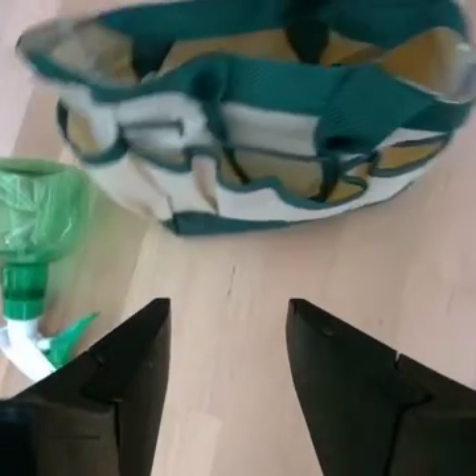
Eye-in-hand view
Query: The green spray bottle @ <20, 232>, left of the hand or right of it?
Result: Left.
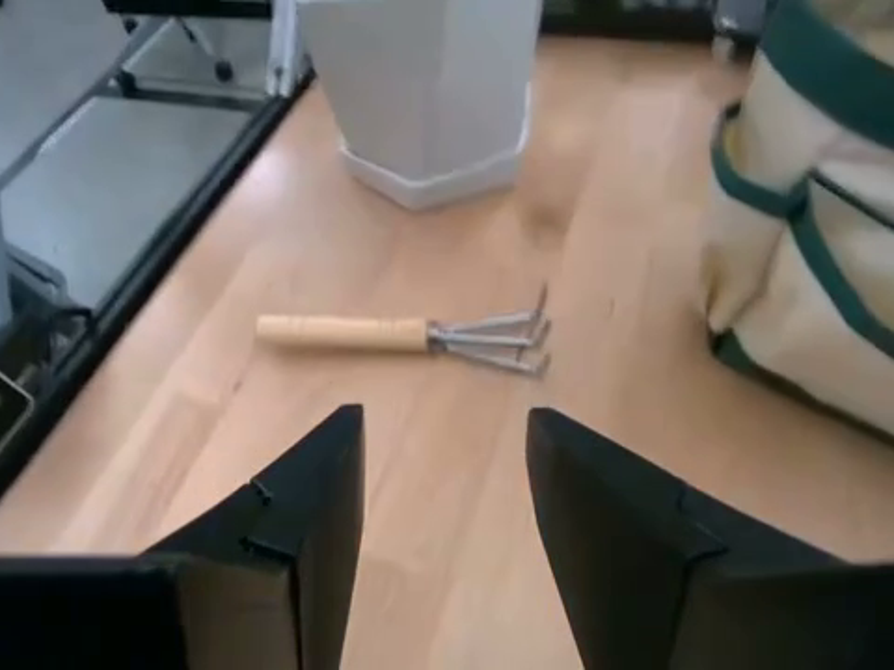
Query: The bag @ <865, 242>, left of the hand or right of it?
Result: Right.
